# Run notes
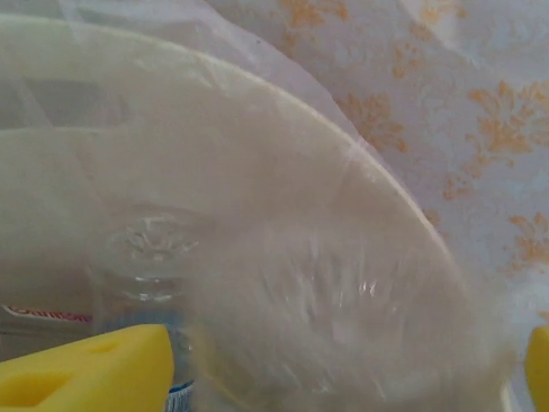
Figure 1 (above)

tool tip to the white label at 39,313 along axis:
12.1 centimeters
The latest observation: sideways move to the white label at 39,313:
left by 17.6 centimeters
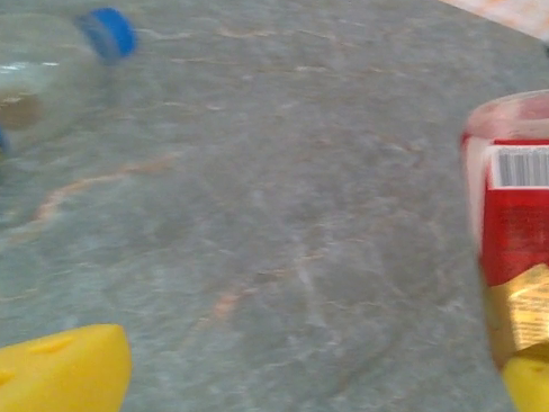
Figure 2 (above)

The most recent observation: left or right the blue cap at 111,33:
left
